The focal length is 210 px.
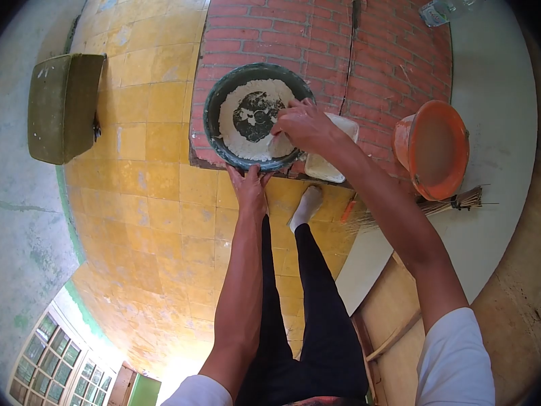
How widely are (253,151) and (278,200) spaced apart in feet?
1.671

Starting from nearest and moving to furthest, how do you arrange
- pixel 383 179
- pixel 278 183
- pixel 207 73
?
pixel 383 179 → pixel 207 73 → pixel 278 183

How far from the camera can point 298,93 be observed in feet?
1.472

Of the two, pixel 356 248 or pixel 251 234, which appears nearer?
pixel 251 234

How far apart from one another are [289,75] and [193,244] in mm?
999

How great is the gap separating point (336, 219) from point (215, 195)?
64.1 cm

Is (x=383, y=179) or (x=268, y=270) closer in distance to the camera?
(x=383, y=179)

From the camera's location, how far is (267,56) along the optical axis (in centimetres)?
43.7

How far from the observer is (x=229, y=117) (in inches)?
18.99

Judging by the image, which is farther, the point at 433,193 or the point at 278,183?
the point at 278,183

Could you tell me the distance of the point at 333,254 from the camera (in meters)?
1.160

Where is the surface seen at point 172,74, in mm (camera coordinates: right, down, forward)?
(-447, -604, 749)

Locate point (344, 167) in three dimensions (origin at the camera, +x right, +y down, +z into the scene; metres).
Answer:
(0.118, -0.058, 0.315)

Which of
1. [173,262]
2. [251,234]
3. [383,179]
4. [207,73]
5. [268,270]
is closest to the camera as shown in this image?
[383,179]

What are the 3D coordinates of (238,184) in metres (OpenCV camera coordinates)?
(-0.070, -0.039, 0.445)

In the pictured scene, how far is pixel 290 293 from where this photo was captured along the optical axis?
1259mm

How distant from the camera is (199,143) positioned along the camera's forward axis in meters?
0.518

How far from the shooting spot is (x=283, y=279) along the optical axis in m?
1.222

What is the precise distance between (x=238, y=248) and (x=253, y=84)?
0.389m

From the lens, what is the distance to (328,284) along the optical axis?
0.655m

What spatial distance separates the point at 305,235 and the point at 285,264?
0.359 metres

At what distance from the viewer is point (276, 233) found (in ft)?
3.620

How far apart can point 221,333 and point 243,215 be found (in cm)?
22.7
